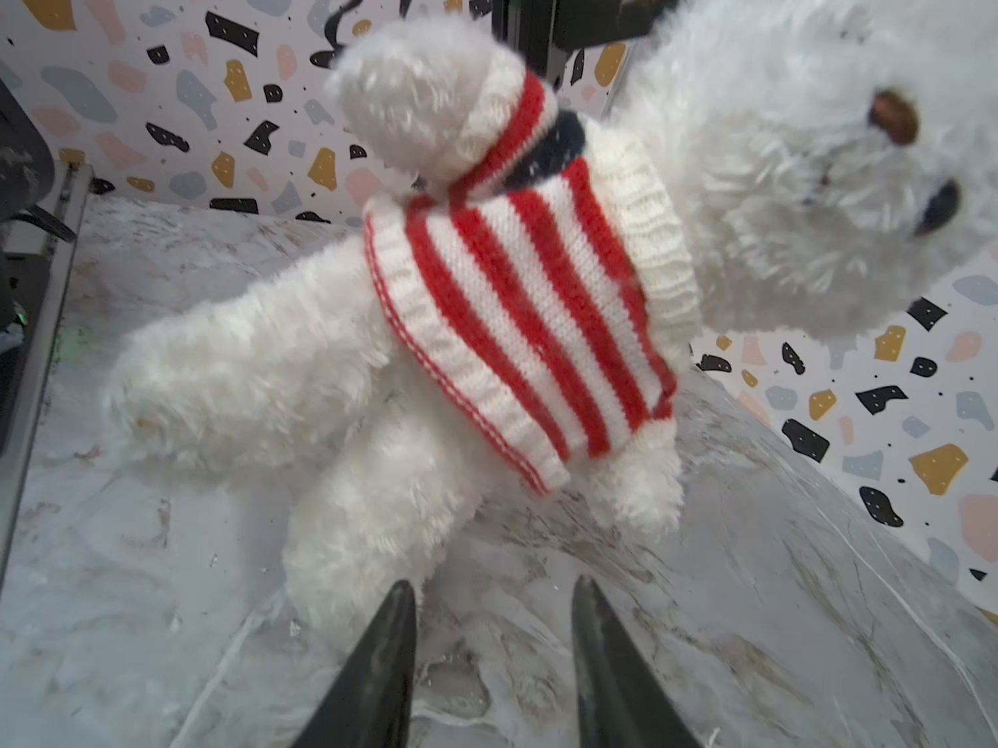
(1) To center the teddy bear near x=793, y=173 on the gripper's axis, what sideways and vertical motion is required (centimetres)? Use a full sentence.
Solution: To line the gripper up with the teddy bear near x=793, y=173 in its own frame, it should move 7.9 centimetres to the right and 7.2 centimetres up.
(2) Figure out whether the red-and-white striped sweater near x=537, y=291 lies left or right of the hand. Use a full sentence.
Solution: Horizontally, the red-and-white striped sweater near x=537, y=291 is offset from the gripper to the right.
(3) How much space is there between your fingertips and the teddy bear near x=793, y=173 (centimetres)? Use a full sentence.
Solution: From the fingertips, the distance to the teddy bear near x=793, y=173 comes to 12.3 centimetres.
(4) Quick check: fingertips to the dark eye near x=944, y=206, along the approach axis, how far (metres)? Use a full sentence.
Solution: Along the gripper's pointing direction, the dark eye near x=944, y=206 lies ahead of the fingertips by 0.057 metres.
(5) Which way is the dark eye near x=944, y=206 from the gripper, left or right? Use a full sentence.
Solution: The dark eye near x=944, y=206 is positioned to the gripper's right.
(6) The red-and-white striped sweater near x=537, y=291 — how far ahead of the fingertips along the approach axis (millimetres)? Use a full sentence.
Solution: Along the tool axis, the red-and-white striped sweater near x=537, y=291 sits beyond the tool tip by 73 millimetres.
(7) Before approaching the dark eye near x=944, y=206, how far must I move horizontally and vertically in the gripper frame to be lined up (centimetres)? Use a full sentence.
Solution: To line the gripper up with the dark eye near x=944, y=206 in its own frame, it should move 11.9 centimetres to the right and 6.5 centimetres up.
